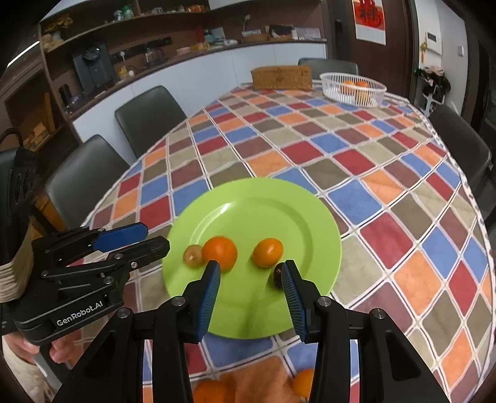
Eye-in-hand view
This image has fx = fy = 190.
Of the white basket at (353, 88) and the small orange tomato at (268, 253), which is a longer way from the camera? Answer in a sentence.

The white basket sits farther back.

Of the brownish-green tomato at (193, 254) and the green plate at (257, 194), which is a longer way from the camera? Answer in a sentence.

The green plate sits farther back.

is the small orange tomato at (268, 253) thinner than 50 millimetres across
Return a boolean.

True

